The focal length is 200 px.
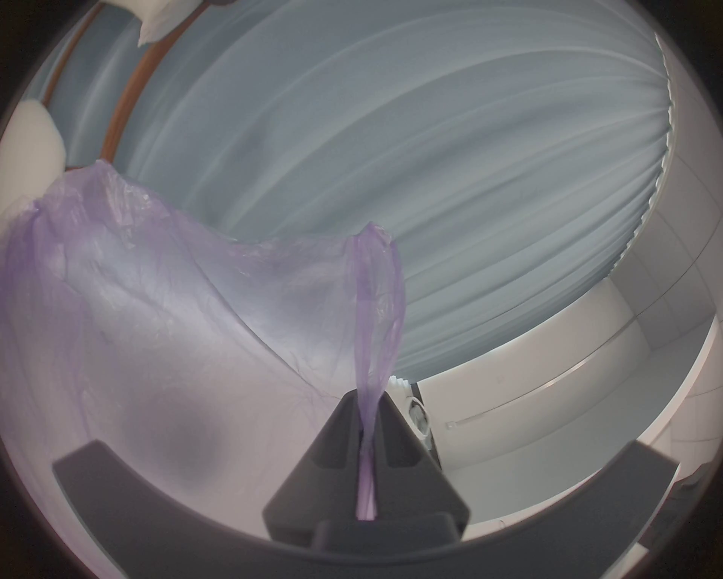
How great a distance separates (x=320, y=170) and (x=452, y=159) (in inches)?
10.95

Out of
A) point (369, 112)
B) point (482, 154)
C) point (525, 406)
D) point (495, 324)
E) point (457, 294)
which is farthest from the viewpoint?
point (525, 406)

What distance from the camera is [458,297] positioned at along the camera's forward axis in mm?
768

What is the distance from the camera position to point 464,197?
1.384 ft

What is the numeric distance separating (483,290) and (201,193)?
99.3cm

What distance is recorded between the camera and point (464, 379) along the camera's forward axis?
178.0 centimetres

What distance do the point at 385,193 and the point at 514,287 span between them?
2.619ft

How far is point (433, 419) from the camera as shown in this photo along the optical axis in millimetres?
1753

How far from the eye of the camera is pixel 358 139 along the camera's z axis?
0.988 feet

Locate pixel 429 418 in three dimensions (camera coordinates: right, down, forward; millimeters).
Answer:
(682, 1292, 1679)

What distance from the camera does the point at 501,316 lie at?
3.299ft

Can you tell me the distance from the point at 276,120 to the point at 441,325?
3.246 ft

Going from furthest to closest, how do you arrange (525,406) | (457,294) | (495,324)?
1. (525,406)
2. (495,324)
3. (457,294)

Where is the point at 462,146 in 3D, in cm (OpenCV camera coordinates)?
(21.4, -30.1, 32.5)

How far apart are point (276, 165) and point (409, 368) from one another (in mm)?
1505

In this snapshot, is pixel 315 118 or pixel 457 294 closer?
pixel 315 118

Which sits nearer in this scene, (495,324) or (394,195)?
(394,195)

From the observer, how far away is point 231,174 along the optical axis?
0.32 m

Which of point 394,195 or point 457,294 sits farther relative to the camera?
point 457,294

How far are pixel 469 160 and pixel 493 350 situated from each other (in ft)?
6.64

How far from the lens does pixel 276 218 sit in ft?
1.33

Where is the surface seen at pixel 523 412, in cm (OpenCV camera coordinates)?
(158.2, 120.1, 135.9)

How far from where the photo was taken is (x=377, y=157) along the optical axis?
0.35 metres
